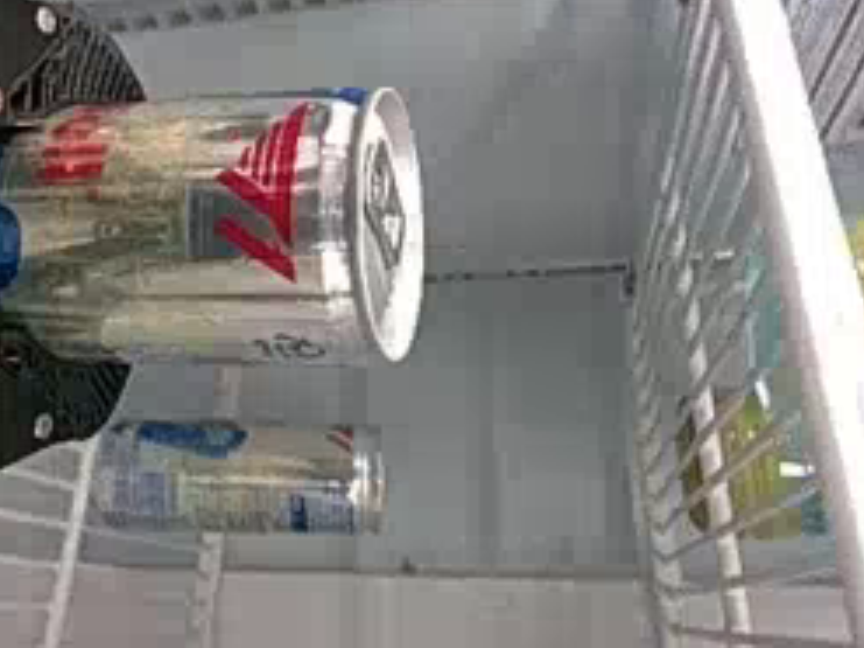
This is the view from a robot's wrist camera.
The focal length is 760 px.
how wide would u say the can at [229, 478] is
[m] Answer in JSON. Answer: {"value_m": 0.047}
